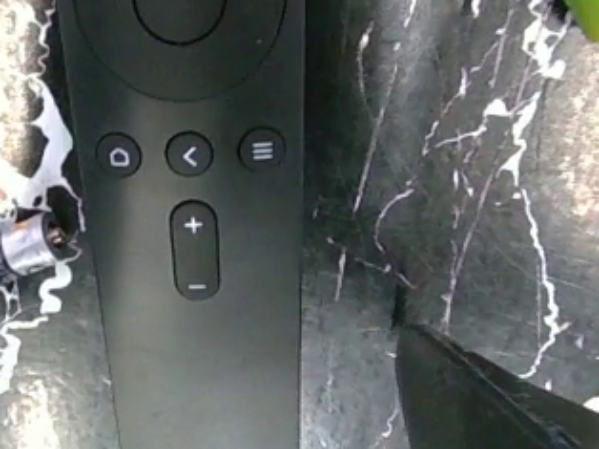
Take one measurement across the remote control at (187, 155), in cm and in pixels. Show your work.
Real size ≈ 3.7 cm
Edges: (79, 155), (302, 155)
Apparent size = 302 - 79 = 223 px
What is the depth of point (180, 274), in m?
0.135
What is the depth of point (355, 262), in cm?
14.8
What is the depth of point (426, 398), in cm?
13.3
